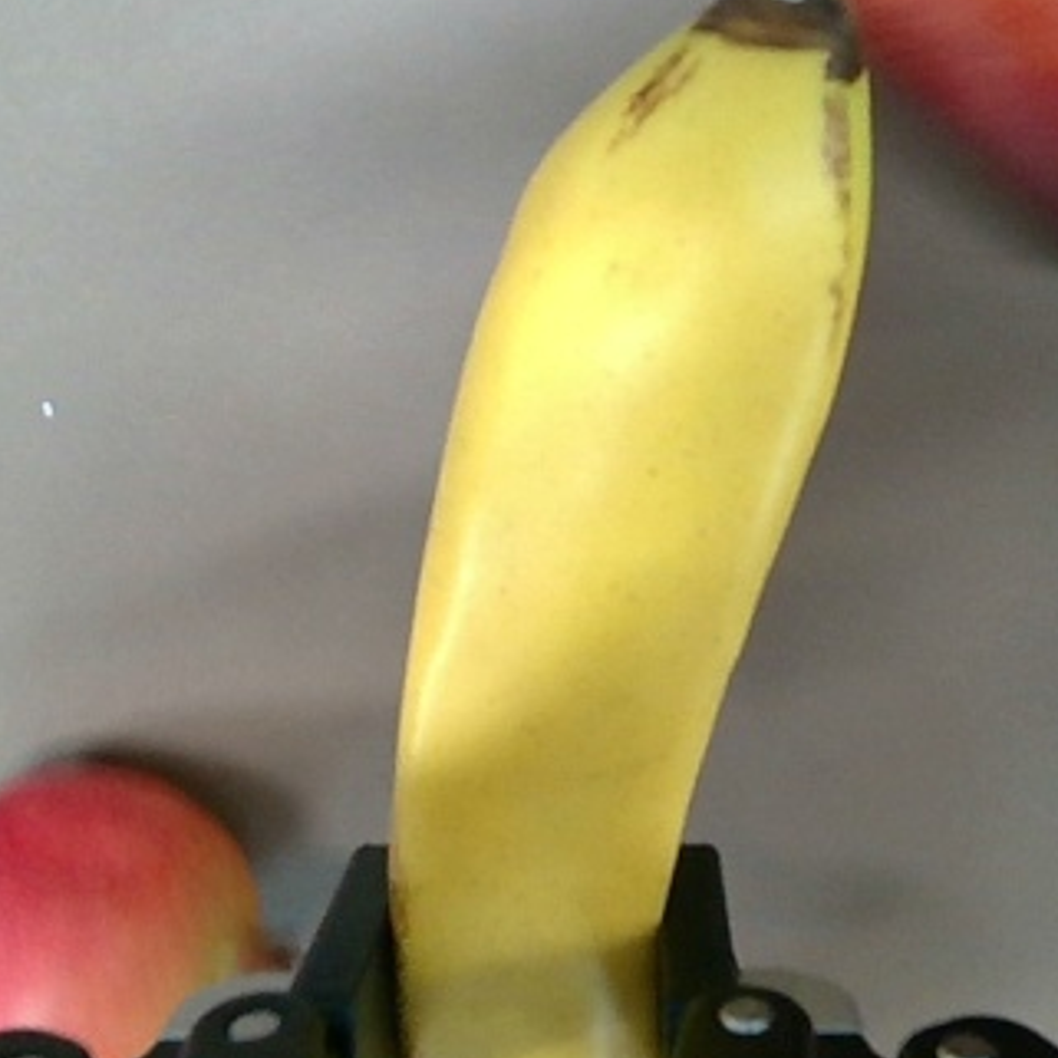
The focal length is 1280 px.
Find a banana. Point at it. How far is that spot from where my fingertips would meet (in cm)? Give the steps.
Where the fingertips would meet: pixel (536, 919), depth ≈ 16.4 cm
Banana: pixel (667, 308), depth ≈ 10.8 cm
Forward = object depth - fingertip depth = 10.8 - 16.4 = -5.6 cm
Right of the fingertips ≈ 1.5 cm
Down from the fingertips ≈ -7.3 cm
Straight-line distance = sqrt(forward^2 + right^2 + down^2) = sqrt((-5.6)^2 + 1.5^2 + (-7.3)^2) = 9.3 cm
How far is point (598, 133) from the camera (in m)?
0.112
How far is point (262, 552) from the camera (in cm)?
27.1
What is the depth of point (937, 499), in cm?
25.7
